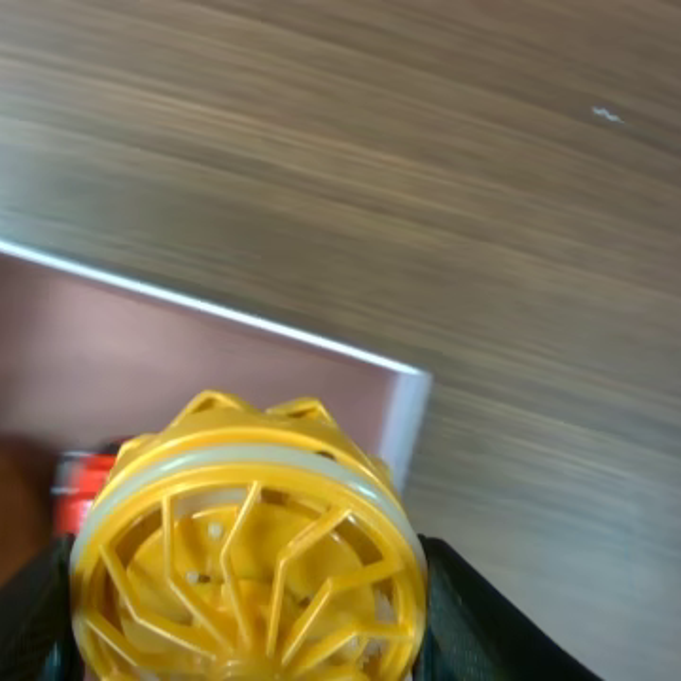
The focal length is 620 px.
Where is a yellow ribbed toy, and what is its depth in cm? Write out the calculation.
Pixel: (250, 558)
Opposite edges: (80, 534), (415, 537)
Size in the image = √((415 - 80)² + (537 - 534)²) = 335 px
Actual size ≈ 4.5 cm
Distance = focal length × actual size / size in the image = 620 × 4.5 / 335 = 8.3 cm
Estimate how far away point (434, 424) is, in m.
0.273
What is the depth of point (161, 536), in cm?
8.2
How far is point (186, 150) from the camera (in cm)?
27.5
